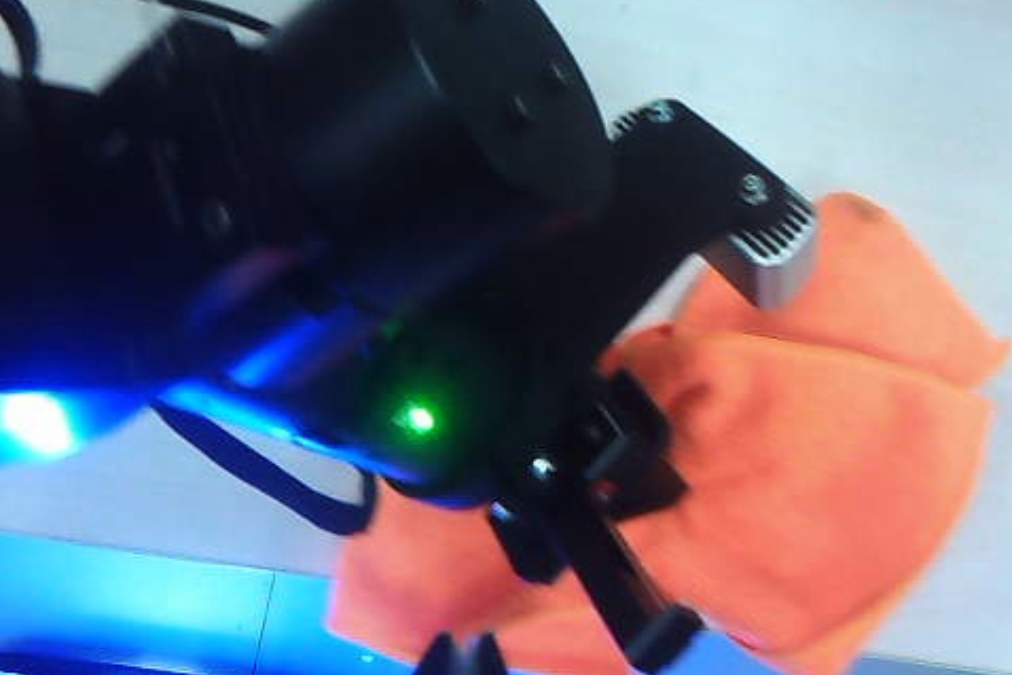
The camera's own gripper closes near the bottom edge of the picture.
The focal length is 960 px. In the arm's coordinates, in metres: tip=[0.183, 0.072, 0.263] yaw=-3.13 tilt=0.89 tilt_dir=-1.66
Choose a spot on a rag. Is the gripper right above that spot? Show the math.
Rag: pixel (824, 468)
Spot straight below the gripper: (447, 616)
Error right in the image ≈ 0.118 m
Error up in the image ≈ 0.047 m
Image right, in the arm's axes = (cos(yaw), sin(yaw)) = (cos(-3.13), sin(-3.13)) = (-1.000, -0.012)
Image up, in the arm's axes = (-sin(yaw), cos(yaw)) = (0.012, -1.000)
Move = error right * image right + error up * image up = 0.118 * (-1.000, -0.012) + 0.047 * (0.012, -1.000) = (-0.117, -0.048) m
Goal = tip + move = (0.183, 0.072) + (-0.117, -0.048) = (0.066, 0.024) m
Length of the move = sqrt((-0.117)^2 + (-0.048)^2) = 0.126 m
Lined up (within 0.02 m)? 0.126 >= 0.02, so no
